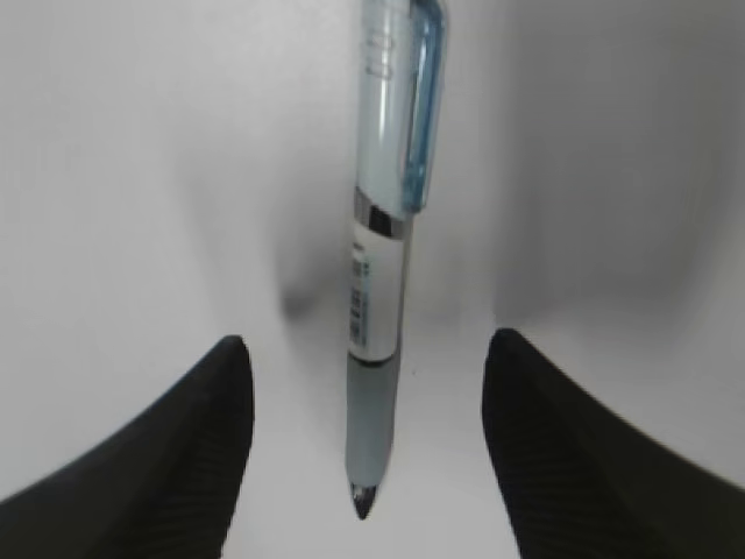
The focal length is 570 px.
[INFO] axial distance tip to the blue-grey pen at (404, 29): 0.011 m.
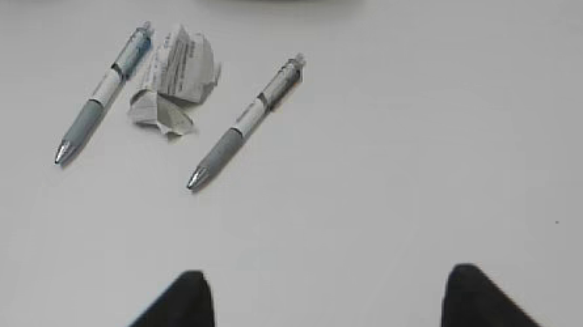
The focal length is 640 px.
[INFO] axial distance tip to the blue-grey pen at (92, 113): 0.331 m.
